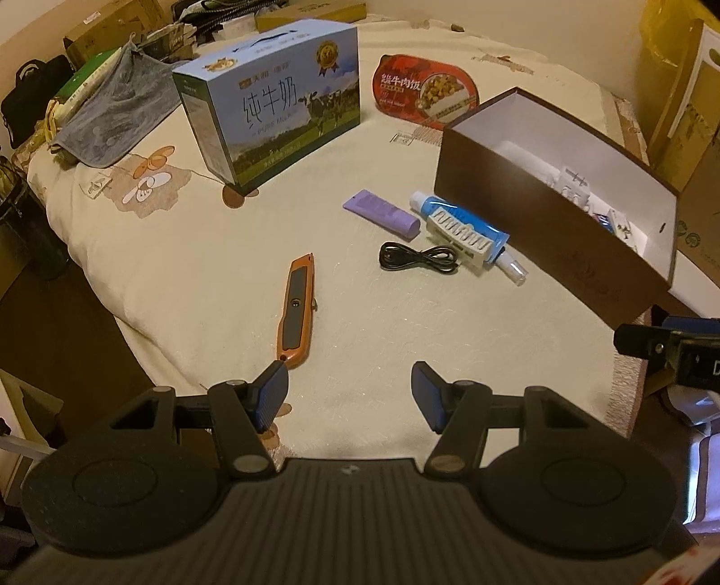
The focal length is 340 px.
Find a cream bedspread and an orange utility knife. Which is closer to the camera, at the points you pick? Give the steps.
Cream bedspread: at (189, 252), depth ≈ 43.6 cm
Orange utility knife: at (295, 310), depth ≈ 36.0 cm
Comparison: 36.0 < 43.6
Closer to the camera: orange utility knife
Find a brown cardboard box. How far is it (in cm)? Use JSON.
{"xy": [540, 234], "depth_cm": 36.3}
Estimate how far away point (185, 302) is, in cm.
39.3
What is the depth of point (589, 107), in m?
0.66
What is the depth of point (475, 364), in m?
0.34
